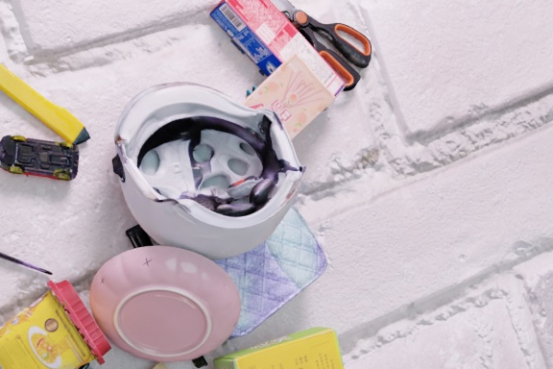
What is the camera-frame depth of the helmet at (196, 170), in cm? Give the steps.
Edges: (112, 168), (303, 168)
Real span parallel to the image plane ≈ 24.4 cm
Apparent span = 303 − 112 = 191 px
Focal length ≈ 880 px
Depth = focal length × real span / apparent span = 880 × 24.4 / 191 = 112.4 cm
